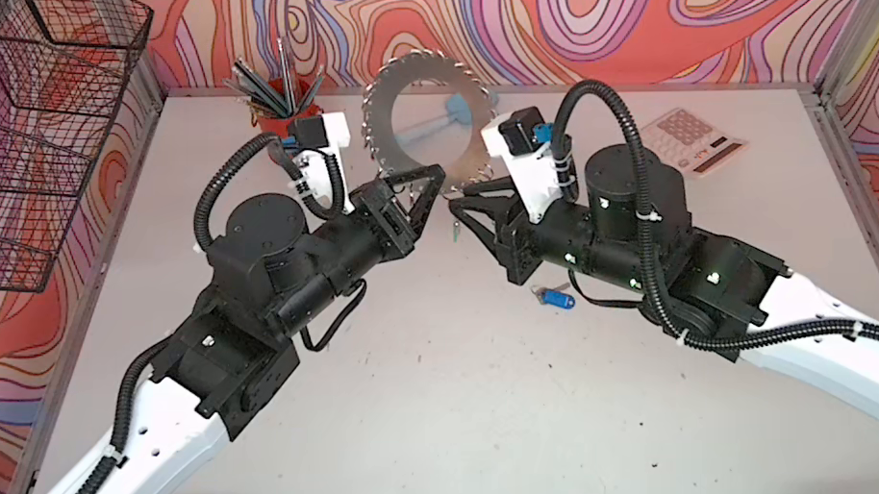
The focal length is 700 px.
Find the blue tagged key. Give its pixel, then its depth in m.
(546, 296), 0.979 m
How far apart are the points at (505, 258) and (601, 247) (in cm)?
9.4
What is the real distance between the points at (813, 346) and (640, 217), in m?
0.143
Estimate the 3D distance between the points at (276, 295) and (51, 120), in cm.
62.9
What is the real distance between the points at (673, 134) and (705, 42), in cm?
18.7
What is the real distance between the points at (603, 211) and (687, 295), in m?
0.086
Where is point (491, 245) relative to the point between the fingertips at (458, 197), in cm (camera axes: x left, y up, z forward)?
-3.1, -4.2, -3.8
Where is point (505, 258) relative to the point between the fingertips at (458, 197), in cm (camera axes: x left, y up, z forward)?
-4.3, -5.1, -5.7
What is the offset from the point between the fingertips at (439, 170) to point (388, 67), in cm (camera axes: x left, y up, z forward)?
4.8, 9.8, -0.6
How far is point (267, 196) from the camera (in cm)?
52.9
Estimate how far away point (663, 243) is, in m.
0.519
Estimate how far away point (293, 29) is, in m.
1.187
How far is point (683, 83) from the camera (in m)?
1.287
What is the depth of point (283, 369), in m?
0.538
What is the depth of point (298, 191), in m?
0.601
